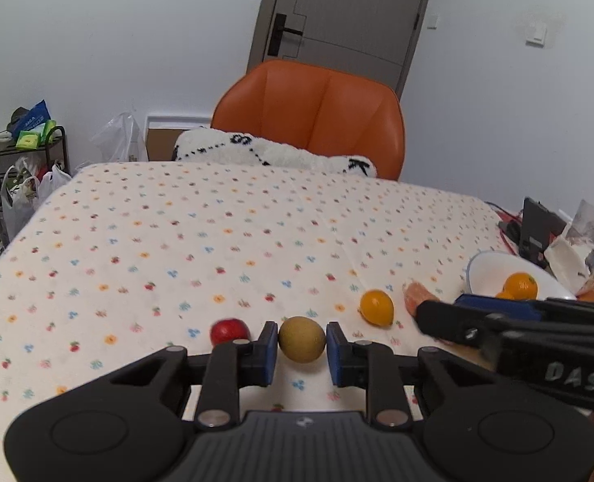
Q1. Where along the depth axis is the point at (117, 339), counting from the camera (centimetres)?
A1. About 15.8 cm

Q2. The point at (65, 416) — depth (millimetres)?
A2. About 46 mm

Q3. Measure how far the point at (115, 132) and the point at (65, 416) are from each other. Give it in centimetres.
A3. About 146.4 cm

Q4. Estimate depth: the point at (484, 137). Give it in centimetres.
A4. About 103.2 cm

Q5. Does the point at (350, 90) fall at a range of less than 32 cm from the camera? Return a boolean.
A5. False

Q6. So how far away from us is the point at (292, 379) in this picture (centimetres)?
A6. About 16.5 cm

